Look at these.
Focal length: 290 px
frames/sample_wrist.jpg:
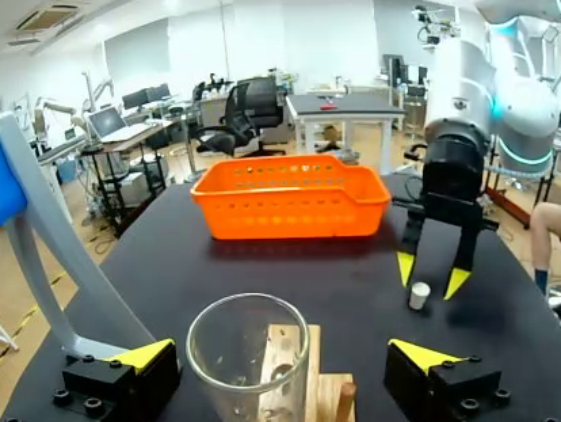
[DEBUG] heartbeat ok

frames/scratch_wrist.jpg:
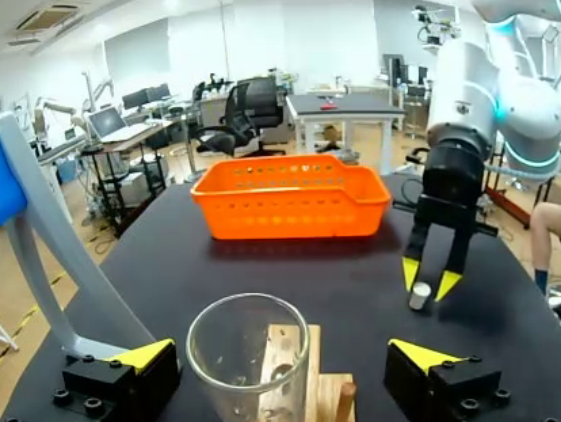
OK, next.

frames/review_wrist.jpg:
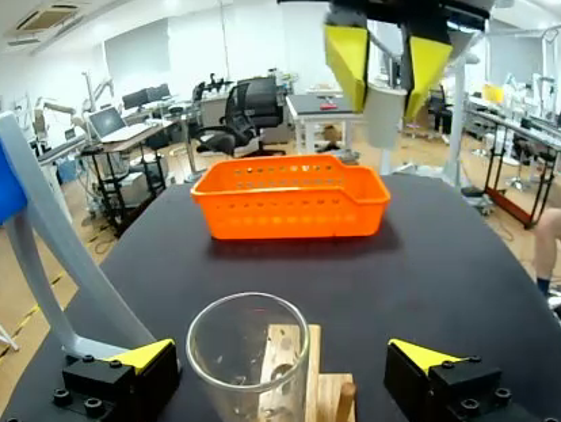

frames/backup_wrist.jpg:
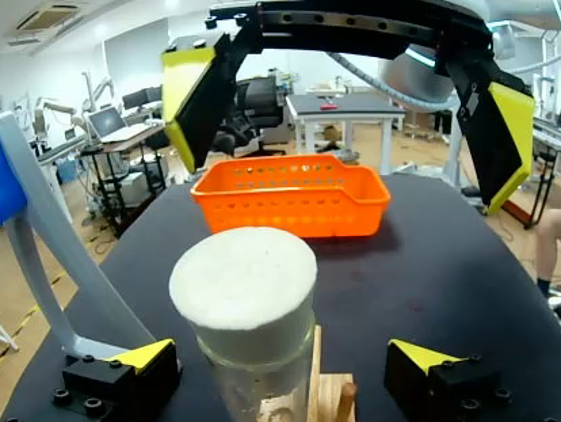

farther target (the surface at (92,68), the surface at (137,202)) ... The surface at (92,68)
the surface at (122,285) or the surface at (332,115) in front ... The surface at (122,285)
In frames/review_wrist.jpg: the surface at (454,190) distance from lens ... 56.6 centimetres
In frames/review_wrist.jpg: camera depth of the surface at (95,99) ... 242.2 centimetres
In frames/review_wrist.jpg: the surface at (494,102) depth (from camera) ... 340.9 centimetres
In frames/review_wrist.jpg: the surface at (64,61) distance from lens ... 371.7 centimetres
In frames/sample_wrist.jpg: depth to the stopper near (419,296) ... 28.0 centimetres
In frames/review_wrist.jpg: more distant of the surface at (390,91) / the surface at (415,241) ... The surface at (415,241)
